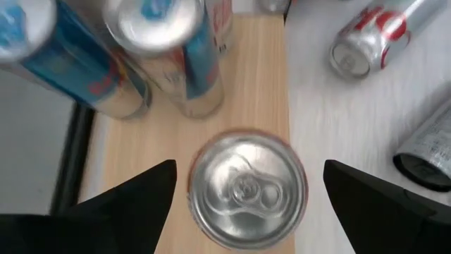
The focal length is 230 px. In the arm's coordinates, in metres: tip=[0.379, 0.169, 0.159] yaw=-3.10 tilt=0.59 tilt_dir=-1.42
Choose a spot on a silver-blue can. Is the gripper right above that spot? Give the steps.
Silver-blue can: pixel (160, 28)
Spot straight below the gripper: (247, 178)
Offset right in the image: about -0.040 m
Offset up in the image: about 0.066 m
Image right, in the arm's axes = (cos(yaw), sin(yaw)) = (cos(-3.10), sin(-3.10)) = (-0.999, -0.042)
Image up, in the arm's axes = (-sin(yaw), cos(yaw)) = (0.042, -0.999)
Move = offset right * image right + offset up * image up = -0.040 * (-0.999, -0.042) + 0.066 * (0.042, -0.999) = (0.043, -0.064) m
Target = tip + move = (0.379, 0.169) + (0.043, -0.064) = (0.422, 0.105) m
Length of the move = sqrt(0.043^2 + (-0.064)^2) = 0.077 m
Lined up (within 0.02 m)? 0.077 >= 0.02, so no
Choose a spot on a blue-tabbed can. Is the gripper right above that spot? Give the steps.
Blue-tabbed can: pixel (47, 41)
Spot straight below the gripper: (247, 178)
Offset right in the image: about -0.101 m
Offset up in the image: about 0.064 m
Image right, in the arm's axes = (cos(yaw), sin(yaw)) = (cos(-3.10), sin(-3.10)) = (-0.999, -0.042)
Image up, in the arm's axes = (-sin(yaw), cos(yaw)) = (0.042, -0.999)
Move = offset right * image right + offset up * image up = -0.101 * (-0.999, -0.042) + 0.064 * (0.042, -0.999) = (0.104, -0.060) m
Target = tip + move = (0.379, 0.169) + (0.104, -0.060) = (0.483, 0.109) m
Length of the move = sqrt(0.104^2 + (-0.060)^2) = 0.120 m
Lined up (within 0.02 m)? 0.120 >= 0.02, so no
